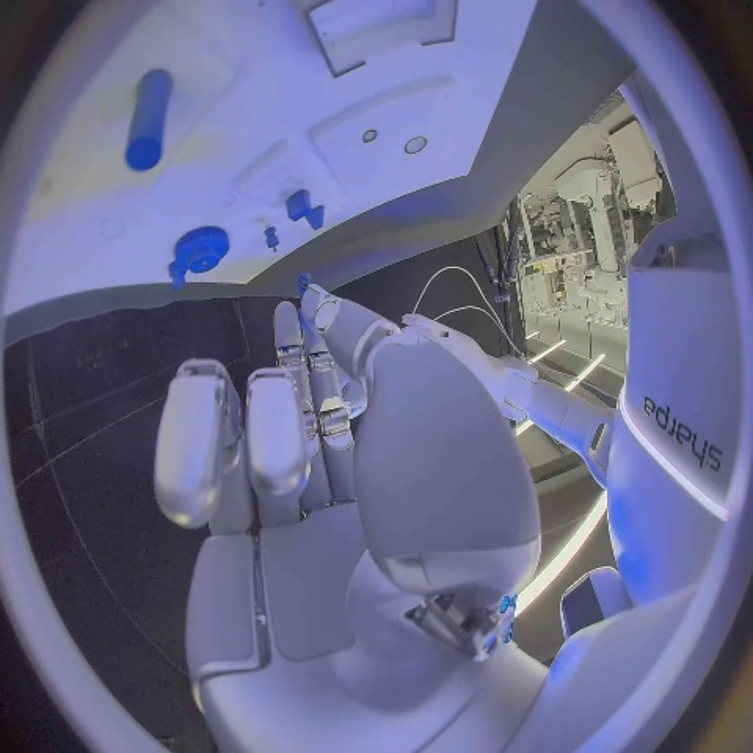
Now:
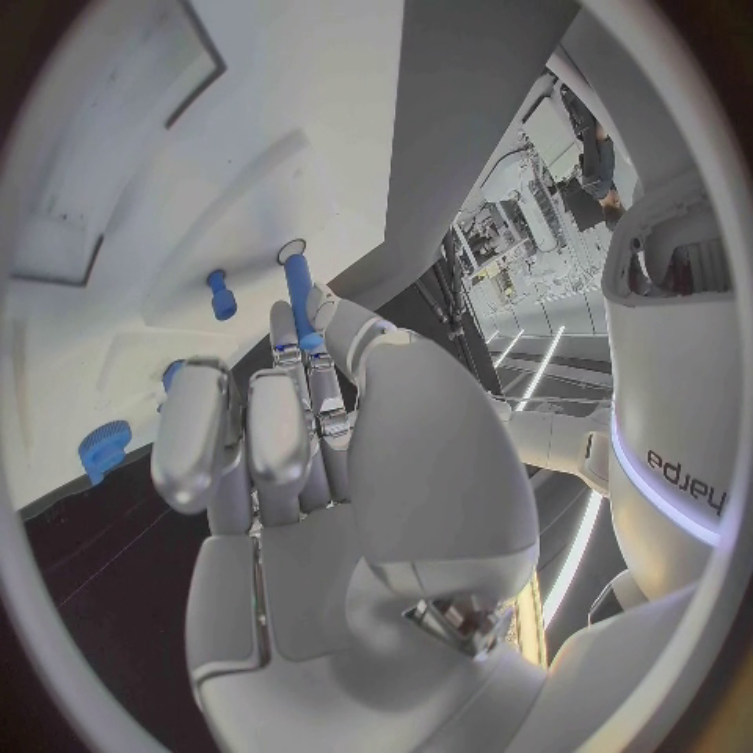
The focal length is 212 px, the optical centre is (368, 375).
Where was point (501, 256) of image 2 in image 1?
[560, 256]
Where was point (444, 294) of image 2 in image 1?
[499, 258]
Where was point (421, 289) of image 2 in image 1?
[479, 245]
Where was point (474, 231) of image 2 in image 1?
[539, 221]
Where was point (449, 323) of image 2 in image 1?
[498, 287]
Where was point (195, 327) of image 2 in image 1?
[327, 169]
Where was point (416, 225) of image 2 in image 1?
[493, 174]
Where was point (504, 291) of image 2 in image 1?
[555, 292]
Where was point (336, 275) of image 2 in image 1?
[424, 187]
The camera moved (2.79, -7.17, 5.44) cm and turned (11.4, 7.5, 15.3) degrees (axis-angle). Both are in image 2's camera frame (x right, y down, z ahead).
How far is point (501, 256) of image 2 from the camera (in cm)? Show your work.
In image 1: (560, 256)
Lens distortion: too large to triangulate
Depth by eye ≈ 261.5 cm
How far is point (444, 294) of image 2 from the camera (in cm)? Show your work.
In image 1: (499, 258)
Lens distortion: too large to triangulate
Depth by eye ≈ 67.5 cm
